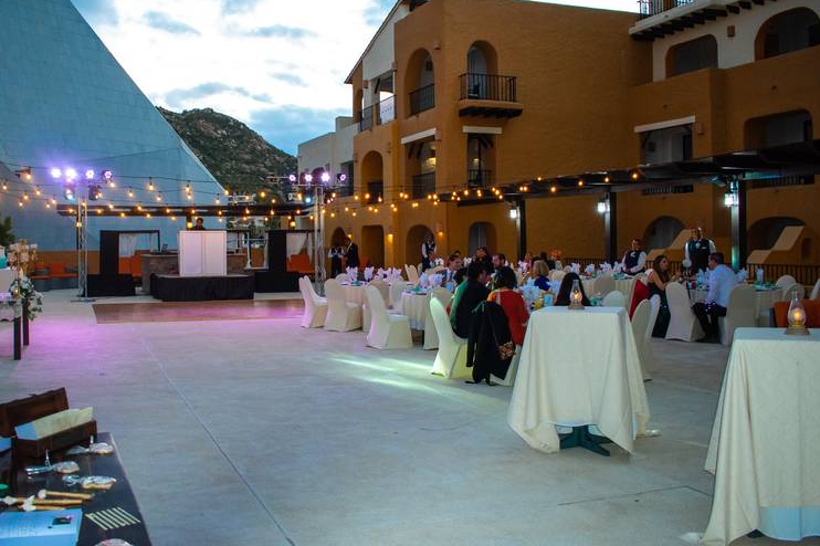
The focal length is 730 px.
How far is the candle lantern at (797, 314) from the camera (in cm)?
328.5
